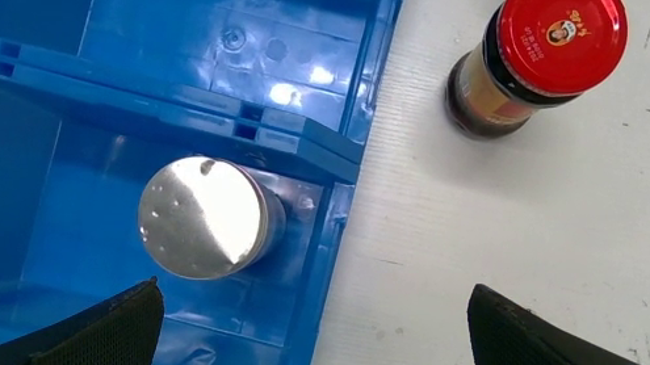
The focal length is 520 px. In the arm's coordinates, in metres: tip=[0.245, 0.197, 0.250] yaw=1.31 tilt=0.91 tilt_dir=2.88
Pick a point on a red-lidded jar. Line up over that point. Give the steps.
Red-lidded jar: pixel (558, 32)
Spot straight below the gripper: (324, 271)
Offset right in the picture ~ 0.119 m
Offset up in the picture ~ 0.126 m
Picture right, in the arm's axes = (cos(yaw), sin(yaw)) = (cos(1.31), sin(1.31)) = (0.258, 0.966)
Picture up, in the arm's axes = (-sin(yaw), cos(yaw)) = (-0.966, 0.258)
Move = offset right * picture right + offset up * picture up = 0.119 * (0.258, 0.966) + 0.126 * (-0.966, 0.258) = (-0.091, 0.147) m
New position = tip + move = (0.245, 0.197) + (-0.091, 0.147) = (0.154, 0.344) m
Length of the move = sqrt((-0.091)**2 + 0.147**2) = 0.173 m
Lined up to begin with (within 0.02 m)? 0.173 >= 0.02, so no
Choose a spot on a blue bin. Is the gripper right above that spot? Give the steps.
Blue bin: pixel (151, 113)
Spot straight below the gripper: (324, 271)
Offset right in the picture ~ -0.093 m
Offset up in the picture ~ 0.087 m
Picture right, in the arm's axes = (cos(yaw), sin(yaw)) = (cos(1.31), sin(1.31)) = (0.258, 0.966)
Picture up, in the arm's axes = (-sin(yaw), cos(yaw)) = (-0.966, 0.258)
Move = offset right * picture right + offset up * picture up = -0.093 * (0.258, 0.966) + 0.087 * (-0.966, 0.258) = (-0.108, -0.067) m
New position = tip + move = (0.245, 0.197) + (-0.108, -0.067) = (0.137, 0.130) m
Length of the move = sqrt((-0.108)**2 + (-0.067)**2) = 0.127 m
Lined up (within 0.02 m)? 0.127 >= 0.02, so no
